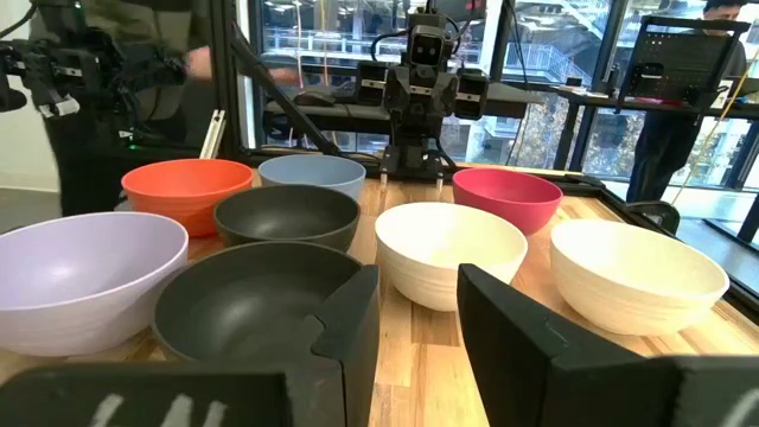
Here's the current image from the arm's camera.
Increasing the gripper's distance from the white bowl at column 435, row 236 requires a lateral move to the left.
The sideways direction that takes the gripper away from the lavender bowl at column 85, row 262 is right.
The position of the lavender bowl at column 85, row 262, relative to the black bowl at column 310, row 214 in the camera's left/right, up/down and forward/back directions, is 178 mm to the left, 44 mm down and 124 mm back.
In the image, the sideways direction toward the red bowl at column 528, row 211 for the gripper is right.
